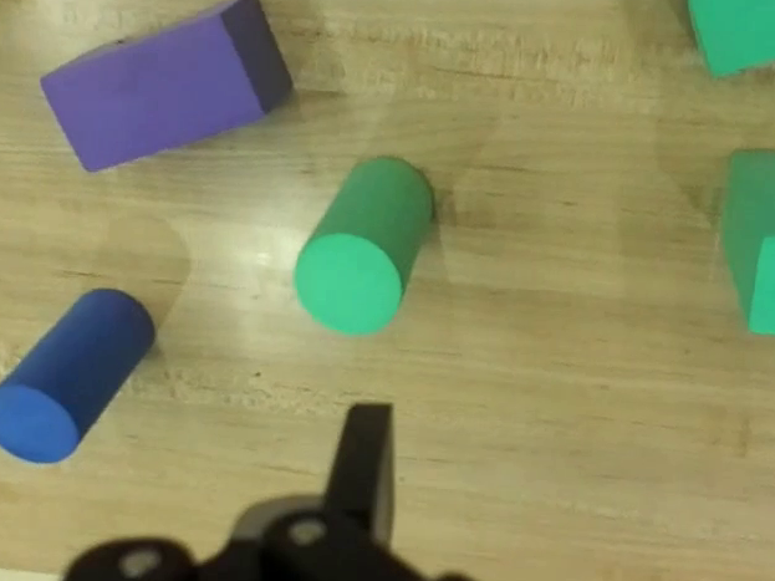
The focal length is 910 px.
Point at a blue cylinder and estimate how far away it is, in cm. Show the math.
Location: (47, 403)
Endpoints: (6, 450), (139, 304)
Span in pixels = sqrt((139 - 6)**2 + (450 - 304)**2) = 197 px
Physical span ~ 8.4 cm
Distance = focal length * physical span / span in pixels = 910 * 8.4 / 197 = 38.8 cm
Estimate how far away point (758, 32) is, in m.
0.29
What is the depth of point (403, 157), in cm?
36.5
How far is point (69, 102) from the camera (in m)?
0.33
